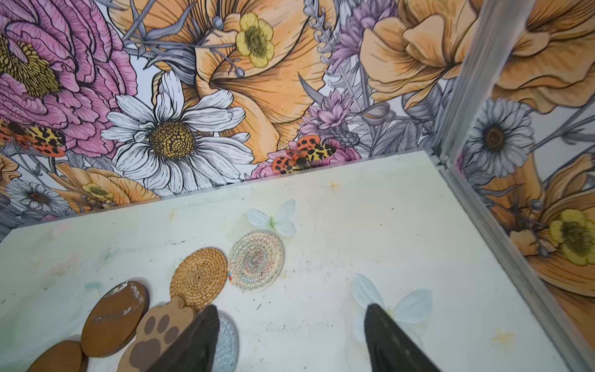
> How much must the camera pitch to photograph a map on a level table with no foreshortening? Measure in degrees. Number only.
43
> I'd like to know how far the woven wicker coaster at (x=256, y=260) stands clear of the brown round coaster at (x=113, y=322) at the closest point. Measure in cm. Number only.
14.4
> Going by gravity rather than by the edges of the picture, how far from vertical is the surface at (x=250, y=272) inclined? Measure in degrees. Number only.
89
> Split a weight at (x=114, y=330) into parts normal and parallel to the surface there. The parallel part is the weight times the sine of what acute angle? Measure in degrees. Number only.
1
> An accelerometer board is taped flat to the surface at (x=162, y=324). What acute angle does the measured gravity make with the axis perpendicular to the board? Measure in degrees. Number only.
4
